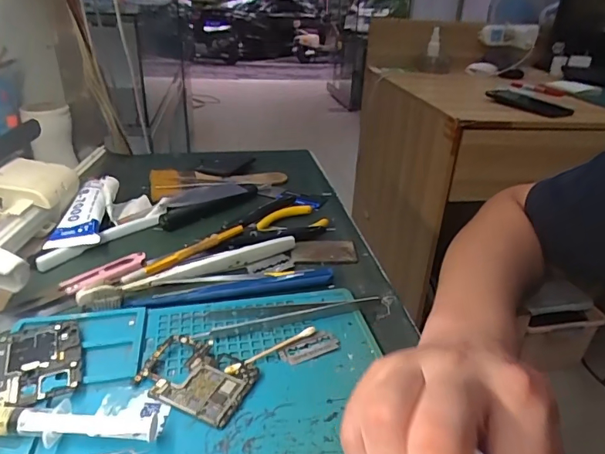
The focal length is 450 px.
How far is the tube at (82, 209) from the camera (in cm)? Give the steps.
Edges: (112, 176), (65, 248)
True size ~ 8.4 cm
Apparent size = sqrt((112 - 65)**2 + (248 - 176)**2) = 86 px
Distance from the camera = focal length * true size / apparent size = 450 * 8.4 / 86 = 44.0 cm
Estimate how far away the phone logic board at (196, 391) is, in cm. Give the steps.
Edges: (153, 351), (241, 404)
True size ~ 6.4 cm
Apparent size = sqrt((241 - 153)**2 + (404 - 351)**2) = 103 px
Distance from the camera = focal length * true size / apparent size = 450 * 6.4 / 103 = 28.0 cm
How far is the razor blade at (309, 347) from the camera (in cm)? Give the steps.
Edges: (281, 359), (335, 337)
True size ~ 4.0 cm
Apparent size = sqrt((335 - 281)**2 + (359 - 337)**2) = 58 px
Distance from the camera = focal length * true size / apparent size = 450 * 4.0 / 58 = 31.0 cm
